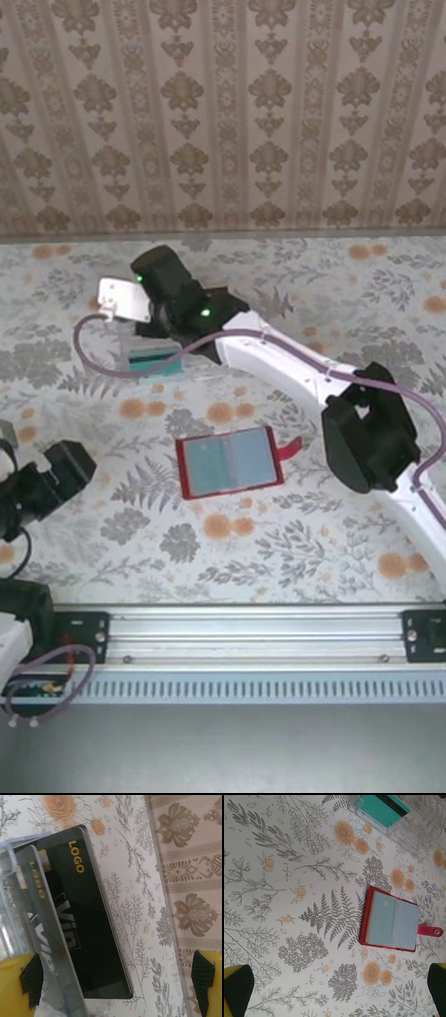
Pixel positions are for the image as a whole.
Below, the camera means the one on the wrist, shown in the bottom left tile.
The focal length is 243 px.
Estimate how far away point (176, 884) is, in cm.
38.9
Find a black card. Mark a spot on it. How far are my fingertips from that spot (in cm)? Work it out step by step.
Where the fingertips would meet: at (118, 963), depth ≈ 9.3 cm
Black card: at (91, 928), depth ≈ 12.3 cm
Ahead = object depth - fingertip depth = 12.3 - 9.3 = 3.0 cm
Right of the fingertips ≈ -1.3 cm
Down from the fingertips ≈ -0.7 cm
Distance = √(ahead² + right² + down²) = √(3.0² + (-1.3)² + (-0.7)²) = 3.3 cm
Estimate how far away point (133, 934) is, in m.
0.302
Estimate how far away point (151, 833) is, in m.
0.368
